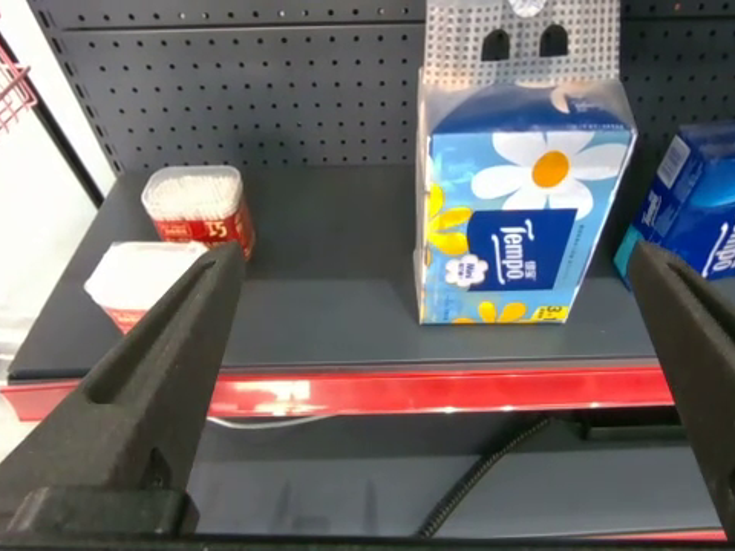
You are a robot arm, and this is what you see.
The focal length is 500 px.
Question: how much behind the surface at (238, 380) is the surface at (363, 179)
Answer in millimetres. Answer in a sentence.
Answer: The gap is 166 mm.

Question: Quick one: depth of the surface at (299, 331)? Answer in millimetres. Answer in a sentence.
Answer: The surface at (299, 331) sits about 465 mm away.

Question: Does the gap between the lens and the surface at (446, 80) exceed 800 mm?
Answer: No

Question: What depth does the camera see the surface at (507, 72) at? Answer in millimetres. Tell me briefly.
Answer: Looks like 330 mm.

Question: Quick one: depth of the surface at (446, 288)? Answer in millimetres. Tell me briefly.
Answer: 414 mm from the camera.

